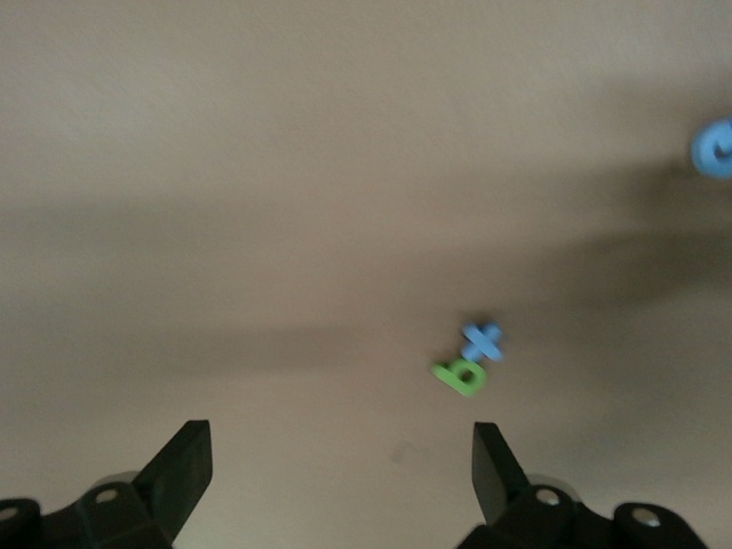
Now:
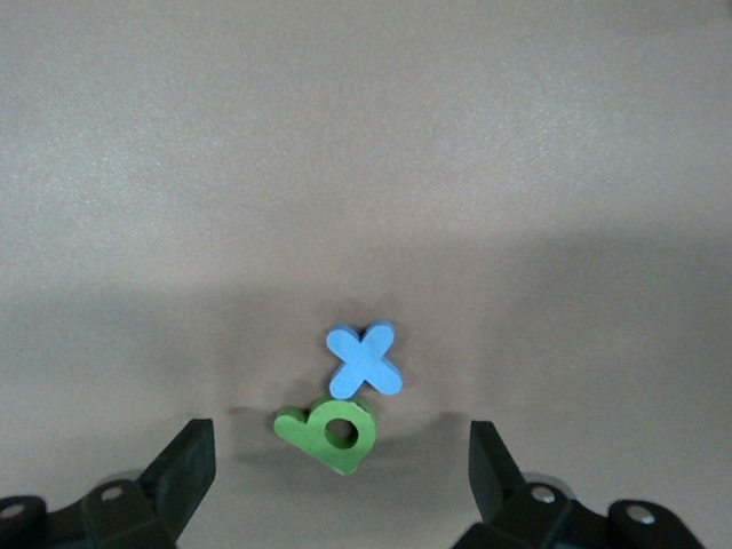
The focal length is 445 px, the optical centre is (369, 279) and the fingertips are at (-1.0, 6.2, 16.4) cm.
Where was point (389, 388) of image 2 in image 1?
[494, 357]
